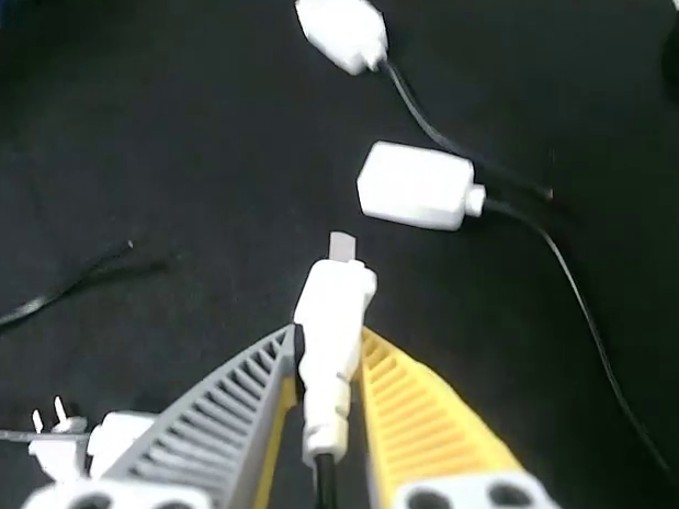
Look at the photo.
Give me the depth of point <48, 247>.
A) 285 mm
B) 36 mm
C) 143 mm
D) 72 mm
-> A) 285 mm
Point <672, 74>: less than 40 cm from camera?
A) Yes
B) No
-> A) Yes
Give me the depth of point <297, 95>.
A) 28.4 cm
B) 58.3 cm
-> A) 28.4 cm
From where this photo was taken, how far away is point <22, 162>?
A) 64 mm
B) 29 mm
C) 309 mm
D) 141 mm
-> C) 309 mm
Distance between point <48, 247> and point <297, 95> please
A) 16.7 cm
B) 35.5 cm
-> A) 16.7 cm
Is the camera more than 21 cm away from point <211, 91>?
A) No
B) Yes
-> B) Yes
